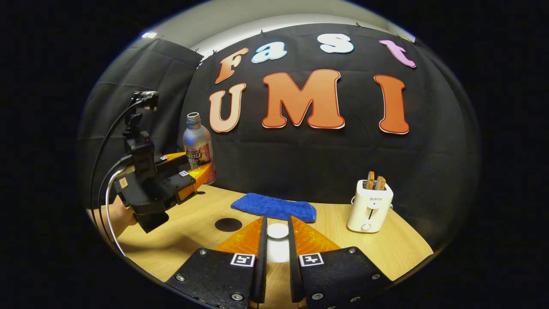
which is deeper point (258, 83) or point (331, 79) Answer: Point (258, 83) is the more distant one.
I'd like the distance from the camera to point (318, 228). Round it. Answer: 15 inches.
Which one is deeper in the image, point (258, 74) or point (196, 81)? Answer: Point (196, 81) sits farther back.
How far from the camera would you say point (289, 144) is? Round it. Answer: Close to 22 inches.
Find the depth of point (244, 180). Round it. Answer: Roughly 27 inches.
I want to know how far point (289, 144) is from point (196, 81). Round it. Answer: 44 inches
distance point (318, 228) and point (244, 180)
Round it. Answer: They're about 17 inches apart.
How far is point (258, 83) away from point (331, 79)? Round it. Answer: Roughly 14 inches in a straight line.
